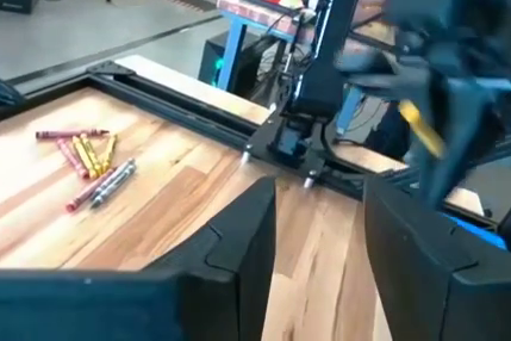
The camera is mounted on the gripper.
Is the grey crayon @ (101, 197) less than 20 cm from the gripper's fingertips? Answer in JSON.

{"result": false}

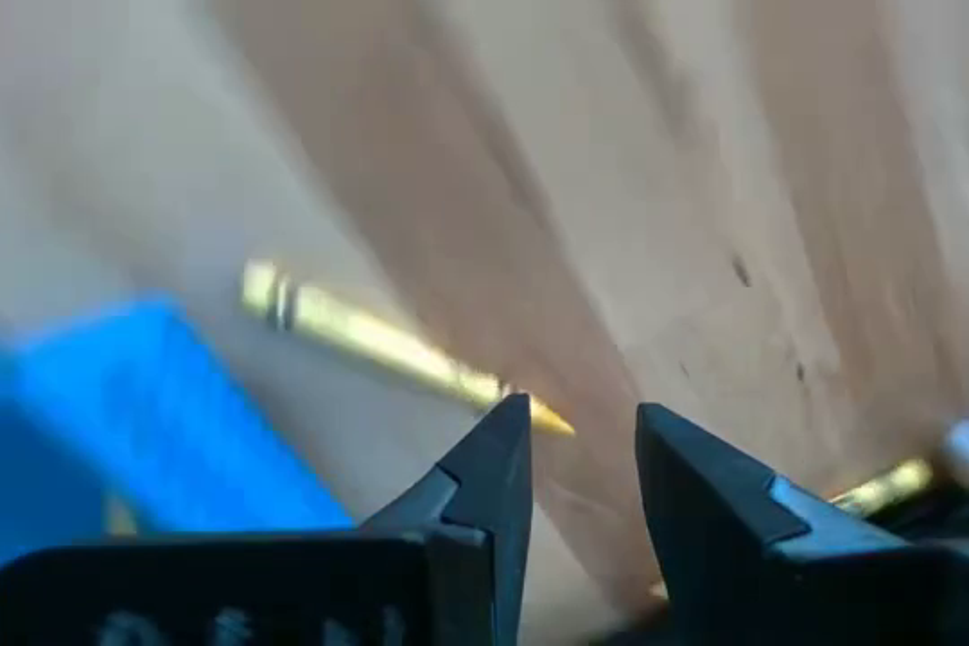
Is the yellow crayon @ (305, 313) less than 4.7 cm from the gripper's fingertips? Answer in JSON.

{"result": false}

